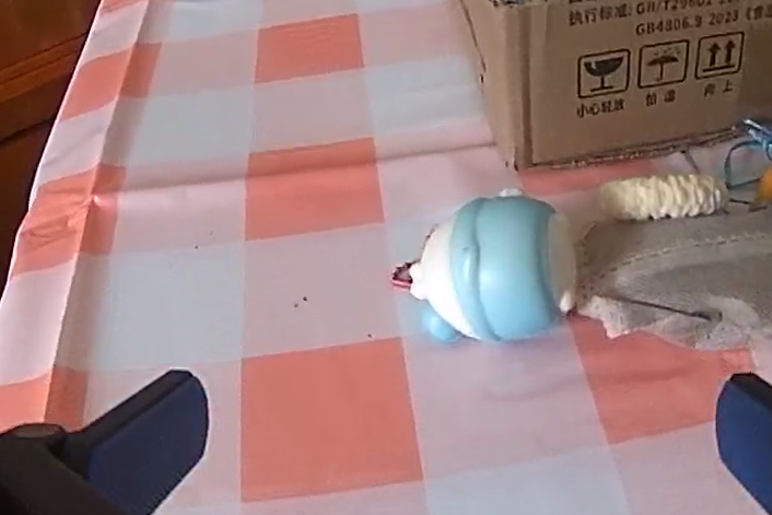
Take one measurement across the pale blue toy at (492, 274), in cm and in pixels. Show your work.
True size ≈ 4.5 cm
Opposite edges: (477, 198), (506, 340)
Size in the image = sqrt((506 - 477)^2 + (340 - 198)^2) = 145 px
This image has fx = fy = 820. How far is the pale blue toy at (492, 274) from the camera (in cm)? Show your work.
Depth = focal length * true size / size in the image = 820 * 4.5 / 145 = 25.4 cm
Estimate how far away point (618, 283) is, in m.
0.26
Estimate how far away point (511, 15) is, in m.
0.28
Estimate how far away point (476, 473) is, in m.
0.23
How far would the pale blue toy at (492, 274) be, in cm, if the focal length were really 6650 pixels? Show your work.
Depth = focal length * true size / size in the image = 6650 * 4.5 / 145 = 206.4 cm
